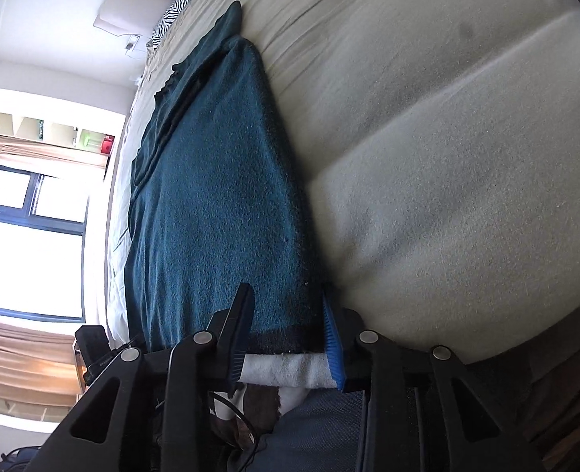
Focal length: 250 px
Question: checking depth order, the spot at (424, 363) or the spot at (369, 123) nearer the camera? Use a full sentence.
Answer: Comparing how far the spot at (424, 363) and the spot at (369, 123) are from the camera, the nearer is the spot at (424, 363).

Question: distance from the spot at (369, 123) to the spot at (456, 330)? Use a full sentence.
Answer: The actual distance between the spot at (369, 123) and the spot at (456, 330) is close to 0.121 m.

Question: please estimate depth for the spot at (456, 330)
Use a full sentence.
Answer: In this image, the depth of the spot at (456, 330) is roughly 0.086 m.

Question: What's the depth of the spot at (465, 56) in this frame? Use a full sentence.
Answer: The estimated depth of the spot at (465, 56) from the camera is 0.082 m.

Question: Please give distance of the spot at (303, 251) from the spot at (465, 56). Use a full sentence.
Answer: The direct distance between the spot at (303, 251) and the spot at (465, 56) works out to 0.151 m.

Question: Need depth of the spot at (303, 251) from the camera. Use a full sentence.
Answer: From the viewpoint of this photo, the spot at (303, 251) is 0.144 m away.

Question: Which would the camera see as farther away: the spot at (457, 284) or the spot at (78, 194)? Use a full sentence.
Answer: For the spot at (457, 284) versus the spot at (78, 194), the deeper object is the spot at (78, 194).

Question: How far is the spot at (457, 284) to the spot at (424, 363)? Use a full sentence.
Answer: The spot at (457, 284) and the spot at (424, 363) are 0.045 m apart.

